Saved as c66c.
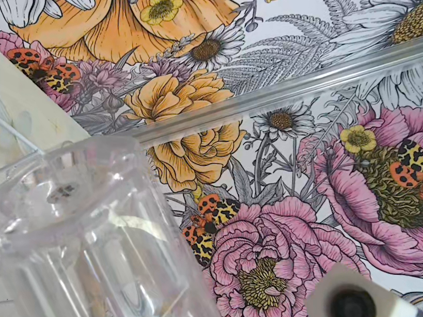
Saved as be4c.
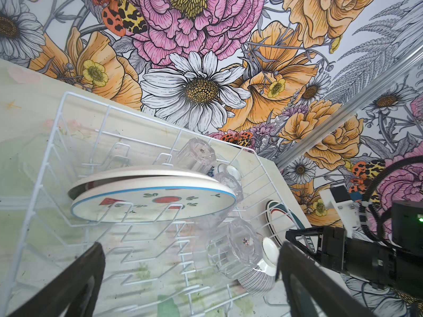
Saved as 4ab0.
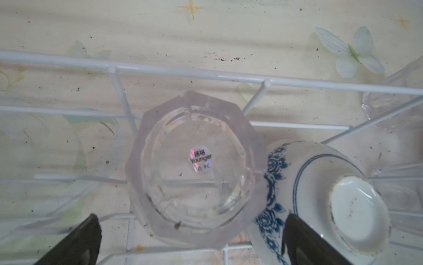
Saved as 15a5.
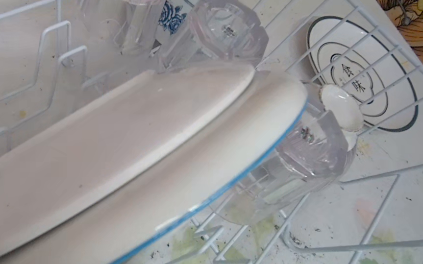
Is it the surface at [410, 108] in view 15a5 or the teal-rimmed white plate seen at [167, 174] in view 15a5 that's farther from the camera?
That would be the surface at [410, 108] in view 15a5.
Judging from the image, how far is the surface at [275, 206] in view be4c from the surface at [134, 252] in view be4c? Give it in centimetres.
It comes to 41.8 cm.
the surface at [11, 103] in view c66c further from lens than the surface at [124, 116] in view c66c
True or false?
false
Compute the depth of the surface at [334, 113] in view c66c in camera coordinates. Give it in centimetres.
Roughly 85.2 cm.
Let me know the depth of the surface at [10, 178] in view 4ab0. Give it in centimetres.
Approximately 15.1 cm.
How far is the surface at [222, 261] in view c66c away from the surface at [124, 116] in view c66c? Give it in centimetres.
Straight line: 37.8 cm.
